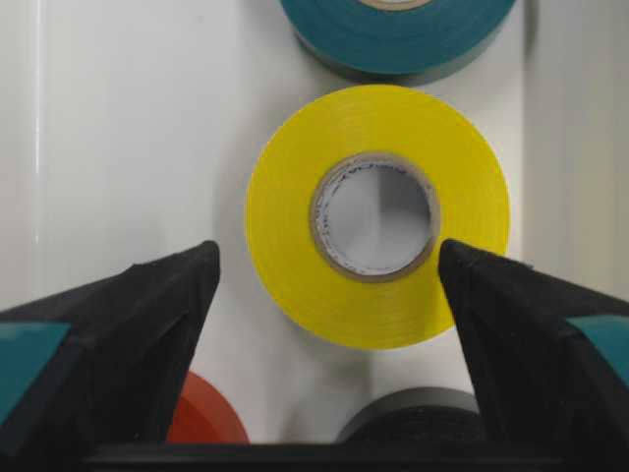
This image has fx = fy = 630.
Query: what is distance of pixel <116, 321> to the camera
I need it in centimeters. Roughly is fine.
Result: About 11 cm from the camera.
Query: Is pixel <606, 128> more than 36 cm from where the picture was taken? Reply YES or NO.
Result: NO
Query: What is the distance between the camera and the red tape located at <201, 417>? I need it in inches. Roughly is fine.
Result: Its depth is about 7 in.
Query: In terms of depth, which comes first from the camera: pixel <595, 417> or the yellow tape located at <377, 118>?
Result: That would be pixel <595, 417>.
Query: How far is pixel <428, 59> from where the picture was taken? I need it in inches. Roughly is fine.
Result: I'd say 7 in.
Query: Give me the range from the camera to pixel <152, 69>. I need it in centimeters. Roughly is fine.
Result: Roughly 20 cm.
